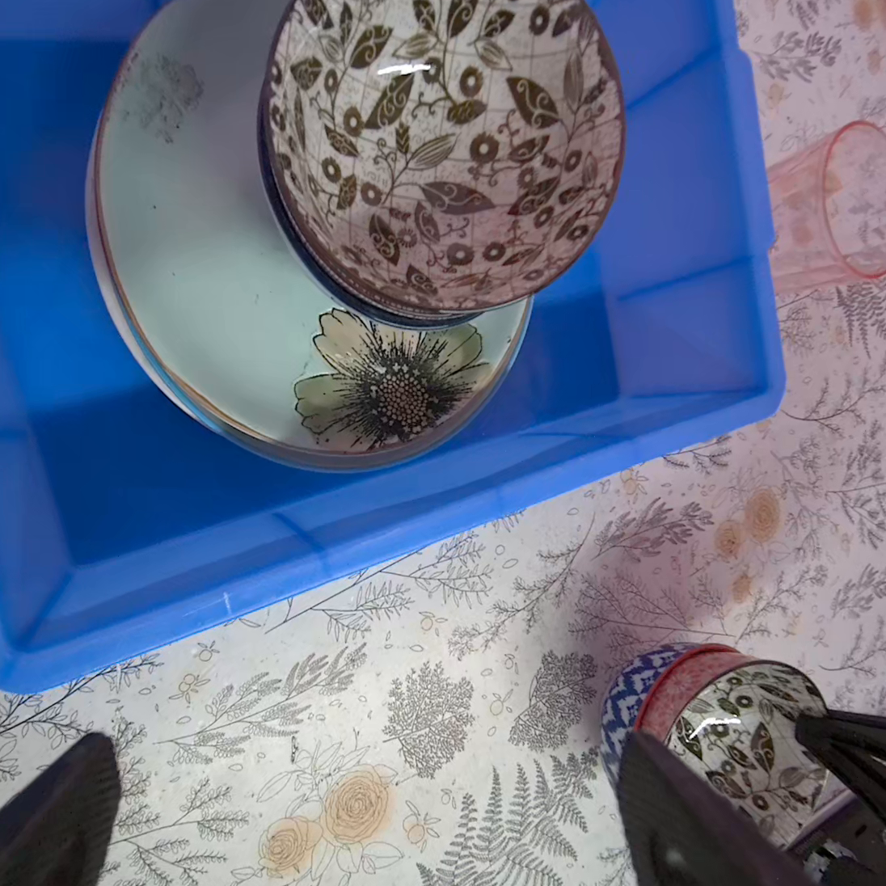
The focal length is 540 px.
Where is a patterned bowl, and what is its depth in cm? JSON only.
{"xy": [440, 100], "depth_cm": 21.3}
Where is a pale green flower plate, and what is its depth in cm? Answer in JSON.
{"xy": [332, 390], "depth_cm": 25.4}
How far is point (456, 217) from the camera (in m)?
0.220
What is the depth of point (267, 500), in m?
0.275
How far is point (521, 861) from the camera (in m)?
0.345
